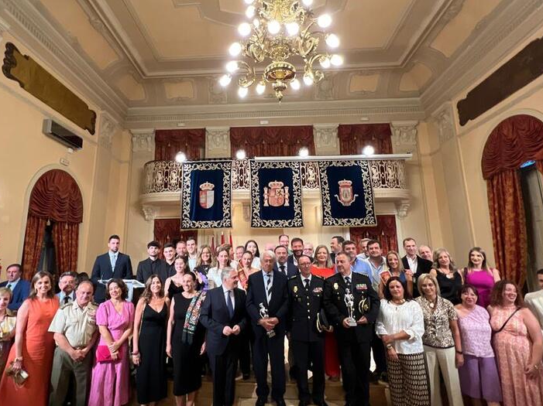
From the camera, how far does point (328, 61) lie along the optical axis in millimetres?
3731

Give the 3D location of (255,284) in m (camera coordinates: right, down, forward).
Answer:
(-0.18, 0.80, 3.22)

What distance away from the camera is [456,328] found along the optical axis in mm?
2979

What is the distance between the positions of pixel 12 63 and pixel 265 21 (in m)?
3.91

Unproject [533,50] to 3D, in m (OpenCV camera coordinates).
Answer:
(3.98, -2.36, 5.29)

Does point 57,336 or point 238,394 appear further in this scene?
point 238,394

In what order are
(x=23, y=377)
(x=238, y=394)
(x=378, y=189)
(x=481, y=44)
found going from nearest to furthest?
(x=23, y=377) < (x=238, y=394) < (x=481, y=44) < (x=378, y=189)

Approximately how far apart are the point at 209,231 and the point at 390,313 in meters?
5.47

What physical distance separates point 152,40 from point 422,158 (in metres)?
6.86

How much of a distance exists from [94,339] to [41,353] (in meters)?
0.42

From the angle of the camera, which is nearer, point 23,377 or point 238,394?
point 23,377

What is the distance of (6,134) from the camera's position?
4369 millimetres

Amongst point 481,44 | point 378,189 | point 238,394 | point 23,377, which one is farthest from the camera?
point 378,189

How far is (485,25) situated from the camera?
592 centimetres

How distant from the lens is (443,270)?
366 cm

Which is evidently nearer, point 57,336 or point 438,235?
point 57,336

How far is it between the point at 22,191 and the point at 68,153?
1463 mm

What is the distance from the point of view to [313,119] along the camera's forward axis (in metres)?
8.48

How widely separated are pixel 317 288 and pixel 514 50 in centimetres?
551

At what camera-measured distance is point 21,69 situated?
4625 mm

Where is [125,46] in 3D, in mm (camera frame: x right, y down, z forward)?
(-3096, -3295, 6408)

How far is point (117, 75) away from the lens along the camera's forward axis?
707 cm

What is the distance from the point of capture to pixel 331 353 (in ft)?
11.6
